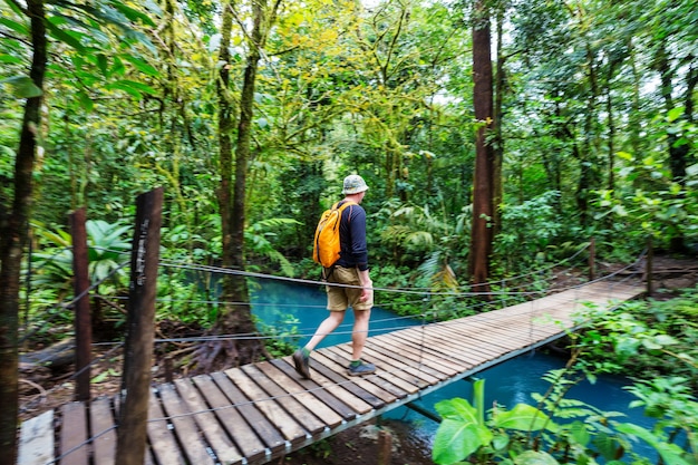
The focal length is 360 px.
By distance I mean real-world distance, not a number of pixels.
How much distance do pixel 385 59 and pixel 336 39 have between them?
5.27 meters

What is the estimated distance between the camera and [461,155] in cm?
1036

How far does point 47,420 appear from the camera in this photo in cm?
202

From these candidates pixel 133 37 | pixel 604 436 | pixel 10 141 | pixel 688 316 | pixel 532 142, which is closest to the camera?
pixel 133 37

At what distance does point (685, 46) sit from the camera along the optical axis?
15.9ft

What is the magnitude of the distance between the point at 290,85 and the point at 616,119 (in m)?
6.96

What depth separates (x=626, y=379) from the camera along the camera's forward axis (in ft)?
17.3

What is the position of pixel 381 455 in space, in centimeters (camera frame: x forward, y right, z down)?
(252, 23, 155)

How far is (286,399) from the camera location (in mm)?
2496

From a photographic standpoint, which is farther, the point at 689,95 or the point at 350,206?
the point at 689,95

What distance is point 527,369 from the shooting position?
5.81m

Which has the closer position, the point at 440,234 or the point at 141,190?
the point at 141,190

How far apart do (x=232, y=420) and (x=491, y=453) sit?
187 cm

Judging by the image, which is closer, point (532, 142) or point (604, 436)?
point (604, 436)

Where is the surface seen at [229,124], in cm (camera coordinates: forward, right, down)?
(381, -126, -114)

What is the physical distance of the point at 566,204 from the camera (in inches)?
339

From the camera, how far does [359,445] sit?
378cm

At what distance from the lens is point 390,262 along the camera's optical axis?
33.8 feet

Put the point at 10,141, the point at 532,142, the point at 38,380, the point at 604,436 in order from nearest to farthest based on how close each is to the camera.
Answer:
the point at 604,436
the point at 38,380
the point at 10,141
the point at 532,142

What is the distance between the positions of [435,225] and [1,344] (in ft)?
27.2

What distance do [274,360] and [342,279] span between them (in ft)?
3.50

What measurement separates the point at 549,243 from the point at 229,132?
24.0 feet

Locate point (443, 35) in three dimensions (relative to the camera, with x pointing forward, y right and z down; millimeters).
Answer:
(9586, 2496, -5229)
